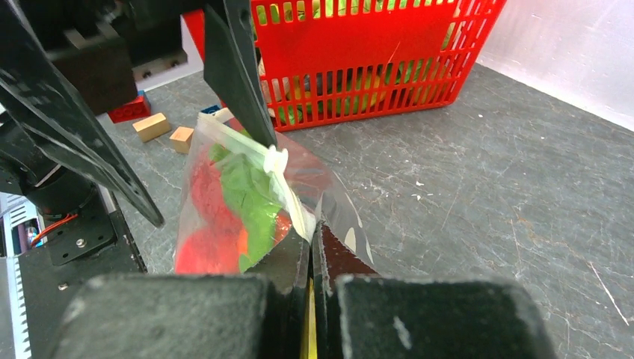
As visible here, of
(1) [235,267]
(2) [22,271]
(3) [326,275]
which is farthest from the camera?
(2) [22,271]

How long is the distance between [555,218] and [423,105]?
0.254 metres

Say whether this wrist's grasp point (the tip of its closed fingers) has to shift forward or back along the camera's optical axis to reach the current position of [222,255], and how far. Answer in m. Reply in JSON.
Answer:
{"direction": "forward", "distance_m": 0.054}

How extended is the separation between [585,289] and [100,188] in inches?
24.37

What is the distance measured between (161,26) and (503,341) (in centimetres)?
21.9

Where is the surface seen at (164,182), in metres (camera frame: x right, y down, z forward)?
(-0.220, 0.002, 0.470)

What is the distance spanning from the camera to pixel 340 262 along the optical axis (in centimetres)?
8.6

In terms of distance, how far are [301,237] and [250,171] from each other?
3.04 inches

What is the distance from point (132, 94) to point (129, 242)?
274 mm

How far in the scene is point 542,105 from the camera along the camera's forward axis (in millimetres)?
564

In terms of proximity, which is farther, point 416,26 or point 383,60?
point 383,60

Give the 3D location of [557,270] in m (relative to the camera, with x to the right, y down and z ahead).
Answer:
(0.273, 0.101, 0.361)

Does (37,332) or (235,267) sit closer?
(235,267)

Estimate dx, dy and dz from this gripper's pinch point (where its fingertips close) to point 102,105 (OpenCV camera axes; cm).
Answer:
(-12.2, -6.0, 3.6)

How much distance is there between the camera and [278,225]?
0.524ft

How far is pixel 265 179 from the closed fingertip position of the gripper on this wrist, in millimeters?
35

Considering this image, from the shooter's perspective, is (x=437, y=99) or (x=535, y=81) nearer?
(x=437, y=99)

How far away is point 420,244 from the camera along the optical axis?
389 mm

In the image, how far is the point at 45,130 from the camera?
0.512ft

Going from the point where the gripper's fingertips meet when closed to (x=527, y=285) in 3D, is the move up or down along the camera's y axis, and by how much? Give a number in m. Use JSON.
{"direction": "down", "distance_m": 0.098}

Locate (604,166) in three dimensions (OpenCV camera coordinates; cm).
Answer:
(41.8, -2.1, 46.3)

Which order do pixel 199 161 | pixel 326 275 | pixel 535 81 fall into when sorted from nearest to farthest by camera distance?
1. pixel 326 275
2. pixel 199 161
3. pixel 535 81

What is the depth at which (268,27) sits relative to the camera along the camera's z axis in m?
0.381

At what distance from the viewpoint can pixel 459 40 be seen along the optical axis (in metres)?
0.455

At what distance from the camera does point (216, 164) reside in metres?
0.197

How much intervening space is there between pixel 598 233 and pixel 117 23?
0.522m

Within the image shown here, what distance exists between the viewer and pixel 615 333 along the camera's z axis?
1.039ft
